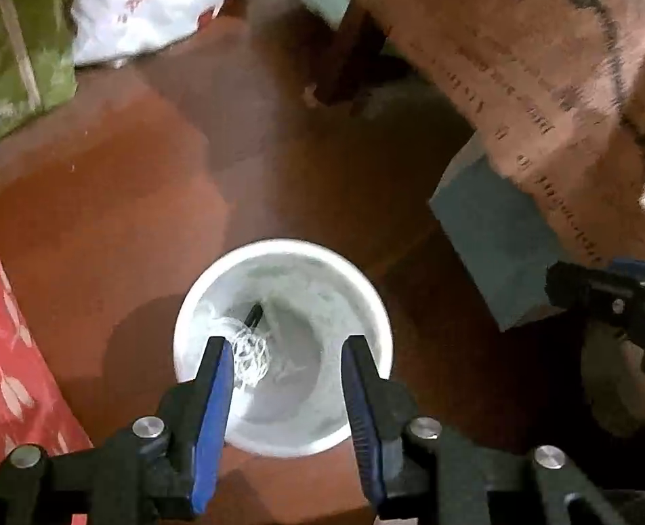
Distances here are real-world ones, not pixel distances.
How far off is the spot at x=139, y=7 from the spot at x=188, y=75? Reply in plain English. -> It's about 5.7 inches.
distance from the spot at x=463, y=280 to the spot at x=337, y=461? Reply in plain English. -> Best guess: 12.9 inches.
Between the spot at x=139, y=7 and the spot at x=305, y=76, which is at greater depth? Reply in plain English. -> The spot at x=305, y=76, by depth.
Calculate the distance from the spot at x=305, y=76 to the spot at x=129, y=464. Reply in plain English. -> I'd say 27.5 inches.
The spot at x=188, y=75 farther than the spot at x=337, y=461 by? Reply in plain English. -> Depth difference is 4.4 inches.
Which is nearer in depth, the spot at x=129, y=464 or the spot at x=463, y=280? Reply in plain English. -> The spot at x=129, y=464 is nearer.
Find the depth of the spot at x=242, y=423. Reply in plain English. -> Close to 18.0 inches.
